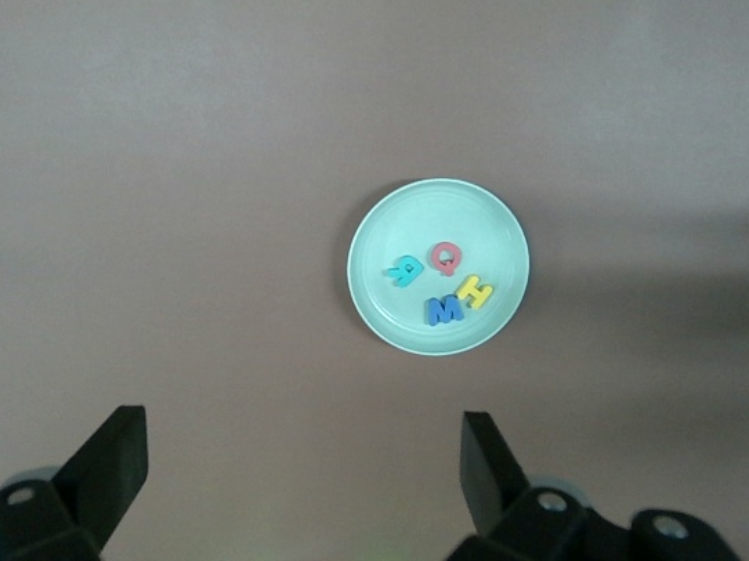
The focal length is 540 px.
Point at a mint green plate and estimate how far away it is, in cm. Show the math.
Pixel: (431, 212)
Edges: (347, 266), (528, 266)
Apparent size = 528 - 347 = 181 px
True size ≈ 19.8 cm
Distance from the camera = focal length · true size / apparent size = 540 · 19.8 / 181 = 59.1 cm
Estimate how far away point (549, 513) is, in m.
0.101
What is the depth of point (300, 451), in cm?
65.4
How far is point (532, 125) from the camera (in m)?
0.583
